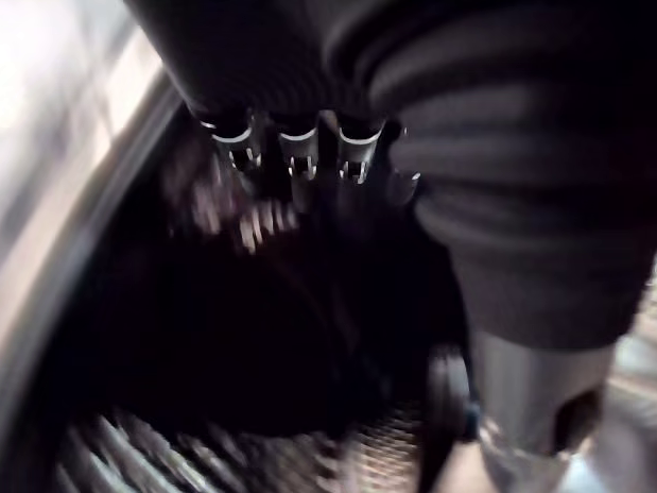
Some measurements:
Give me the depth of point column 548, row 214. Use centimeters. 5.0 cm
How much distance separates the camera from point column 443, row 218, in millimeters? 62 mm
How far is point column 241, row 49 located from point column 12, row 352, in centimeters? 16.1 cm
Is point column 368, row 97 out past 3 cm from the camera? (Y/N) Y
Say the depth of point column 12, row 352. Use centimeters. 13.9 cm
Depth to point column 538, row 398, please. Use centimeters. 6.8 cm
